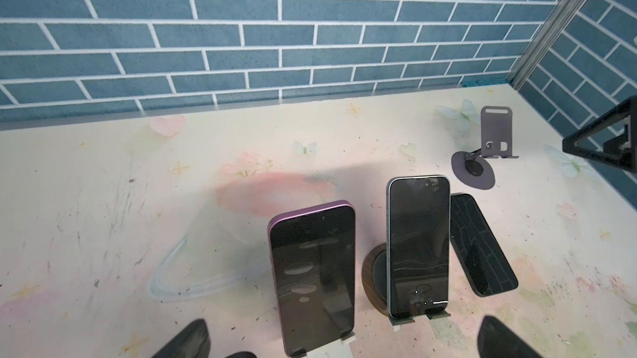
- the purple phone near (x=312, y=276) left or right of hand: left
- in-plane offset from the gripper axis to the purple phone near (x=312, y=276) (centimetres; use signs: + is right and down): -3, 9
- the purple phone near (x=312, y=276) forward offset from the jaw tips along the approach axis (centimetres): 10
